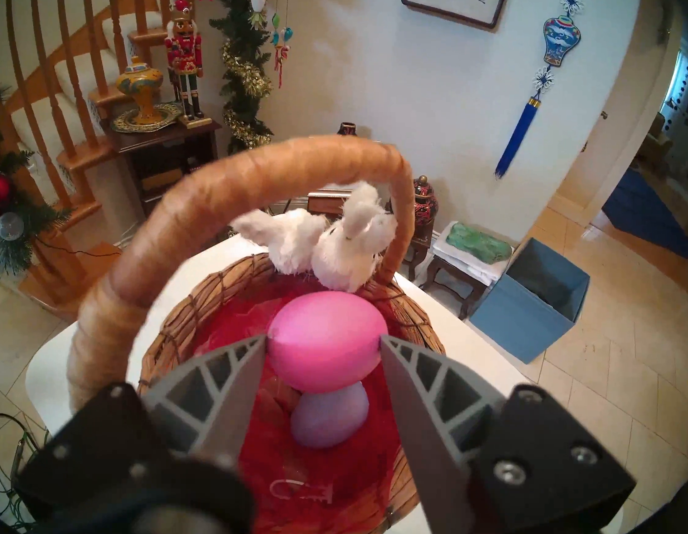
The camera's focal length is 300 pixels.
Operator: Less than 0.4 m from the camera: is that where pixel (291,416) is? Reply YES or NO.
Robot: YES
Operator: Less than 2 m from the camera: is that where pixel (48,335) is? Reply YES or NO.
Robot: YES
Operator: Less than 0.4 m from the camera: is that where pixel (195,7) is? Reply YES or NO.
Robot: NO
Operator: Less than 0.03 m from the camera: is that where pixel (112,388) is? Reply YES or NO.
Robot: NO
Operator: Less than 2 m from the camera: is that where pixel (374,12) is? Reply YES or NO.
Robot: YES
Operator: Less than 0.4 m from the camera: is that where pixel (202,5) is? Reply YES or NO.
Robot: NO
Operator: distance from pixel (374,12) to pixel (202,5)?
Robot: 0.635 m
